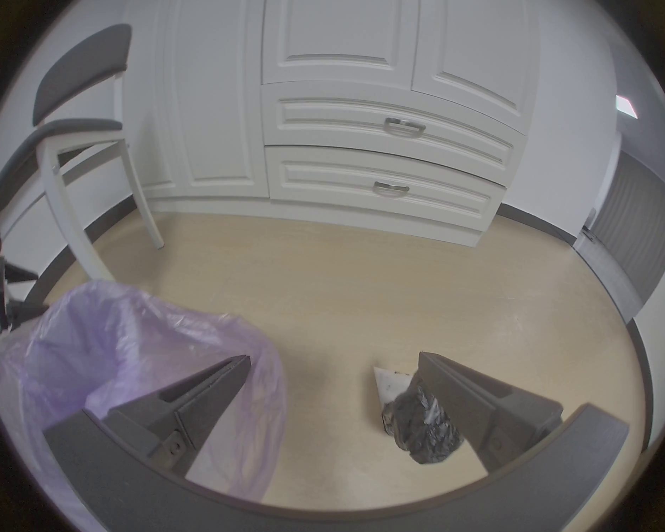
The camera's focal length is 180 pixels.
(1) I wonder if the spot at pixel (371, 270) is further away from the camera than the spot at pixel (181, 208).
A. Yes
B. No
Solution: B
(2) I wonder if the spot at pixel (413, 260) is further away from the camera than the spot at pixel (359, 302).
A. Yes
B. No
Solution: A
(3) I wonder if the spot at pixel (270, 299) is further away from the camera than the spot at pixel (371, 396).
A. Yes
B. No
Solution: A
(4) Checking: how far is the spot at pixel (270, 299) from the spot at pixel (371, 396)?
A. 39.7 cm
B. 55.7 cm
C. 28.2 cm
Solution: C
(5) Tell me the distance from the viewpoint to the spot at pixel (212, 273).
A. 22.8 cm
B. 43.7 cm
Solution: B
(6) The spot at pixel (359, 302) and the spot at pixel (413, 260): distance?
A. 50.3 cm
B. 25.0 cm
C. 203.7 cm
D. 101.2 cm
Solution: B
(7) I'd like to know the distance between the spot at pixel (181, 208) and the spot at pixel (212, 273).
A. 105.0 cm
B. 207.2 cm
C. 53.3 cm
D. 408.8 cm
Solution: C
